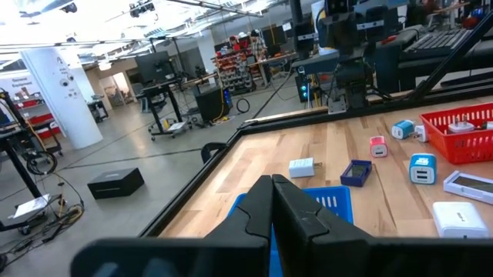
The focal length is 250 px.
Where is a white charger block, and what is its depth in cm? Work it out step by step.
Position in the image: (302, 166)
Endpoints: (289, 169), (314, 166)
Size in pixels = sqrt((314 - 289)**2 + (169 - 166)**2) = 25 px
True size ~ 4.6 cm
Depth = focal length * true size / size in pixels = 250 * 4.6 / 25 = 46.0 cm
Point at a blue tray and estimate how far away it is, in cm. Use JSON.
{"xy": [333, 196], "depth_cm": 31.6}
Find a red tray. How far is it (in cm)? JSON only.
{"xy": [466, 147], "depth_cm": 37.3}
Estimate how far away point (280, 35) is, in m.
4.713
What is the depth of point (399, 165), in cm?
42.7
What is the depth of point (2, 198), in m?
3.363
